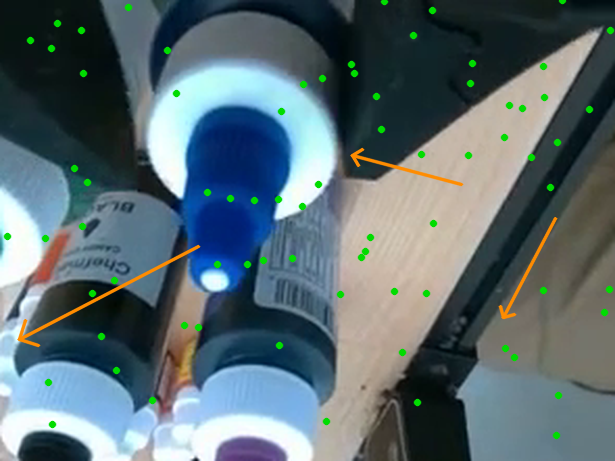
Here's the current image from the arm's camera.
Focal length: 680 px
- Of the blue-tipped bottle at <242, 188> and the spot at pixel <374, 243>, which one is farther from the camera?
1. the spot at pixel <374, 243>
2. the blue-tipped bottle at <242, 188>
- 1
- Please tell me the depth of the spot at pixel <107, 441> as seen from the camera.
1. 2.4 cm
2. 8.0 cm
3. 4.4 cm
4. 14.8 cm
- 4
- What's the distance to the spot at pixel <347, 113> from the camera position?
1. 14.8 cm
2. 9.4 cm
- 2
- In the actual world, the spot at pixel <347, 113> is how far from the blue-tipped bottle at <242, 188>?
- 1.9 cm
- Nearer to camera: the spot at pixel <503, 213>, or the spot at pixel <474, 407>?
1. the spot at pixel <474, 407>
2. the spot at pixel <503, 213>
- 2
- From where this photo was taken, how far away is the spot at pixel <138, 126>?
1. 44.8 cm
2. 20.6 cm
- 2
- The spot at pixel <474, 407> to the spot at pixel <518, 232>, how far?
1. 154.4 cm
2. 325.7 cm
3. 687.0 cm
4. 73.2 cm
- 1
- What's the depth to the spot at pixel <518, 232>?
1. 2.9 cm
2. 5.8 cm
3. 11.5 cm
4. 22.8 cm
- 4
